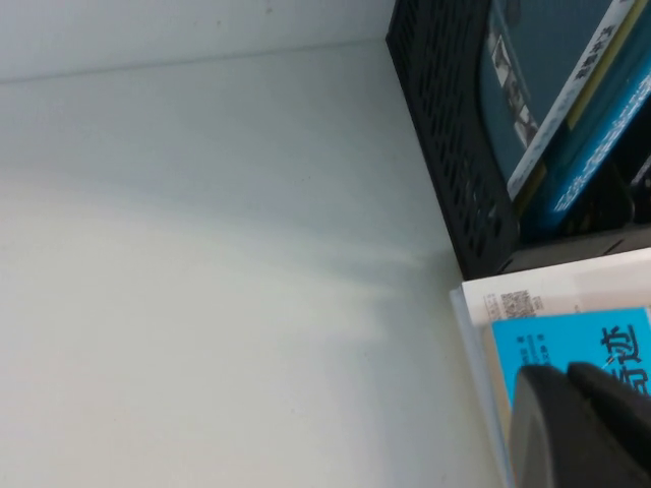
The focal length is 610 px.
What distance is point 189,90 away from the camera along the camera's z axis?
0.562 metres

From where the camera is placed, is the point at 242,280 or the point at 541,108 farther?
the point at 242,280

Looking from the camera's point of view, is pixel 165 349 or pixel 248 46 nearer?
pixel 165 349

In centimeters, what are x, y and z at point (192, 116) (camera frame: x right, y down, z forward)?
(-11.5, -12.2, 55.0)

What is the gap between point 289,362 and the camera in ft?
1.504

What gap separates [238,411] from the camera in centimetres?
43.9

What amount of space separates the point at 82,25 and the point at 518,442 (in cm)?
51.2

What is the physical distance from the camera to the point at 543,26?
1.088ft

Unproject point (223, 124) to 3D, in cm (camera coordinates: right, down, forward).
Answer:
(-8.8, -11.5, 55.0)

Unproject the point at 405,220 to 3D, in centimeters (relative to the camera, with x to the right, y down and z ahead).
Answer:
(7.1, -2.8, 52.2)

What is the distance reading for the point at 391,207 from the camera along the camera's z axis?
1.726 feet

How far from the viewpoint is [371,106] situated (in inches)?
22.54

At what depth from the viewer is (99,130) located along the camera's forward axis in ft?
1.756

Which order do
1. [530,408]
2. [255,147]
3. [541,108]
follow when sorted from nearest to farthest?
[530,408] < [541,108] < [255,147]

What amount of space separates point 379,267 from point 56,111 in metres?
0.313

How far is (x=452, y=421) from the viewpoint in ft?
1.474

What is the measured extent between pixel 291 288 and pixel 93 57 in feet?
0.893

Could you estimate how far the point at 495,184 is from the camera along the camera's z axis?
42.8cm

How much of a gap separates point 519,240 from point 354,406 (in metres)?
0.166

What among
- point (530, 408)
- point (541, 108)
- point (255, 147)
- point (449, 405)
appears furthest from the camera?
point (255, 147)

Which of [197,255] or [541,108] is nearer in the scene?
[541,108]

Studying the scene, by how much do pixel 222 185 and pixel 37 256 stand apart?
0.506ft

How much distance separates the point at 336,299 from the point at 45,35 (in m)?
0.323
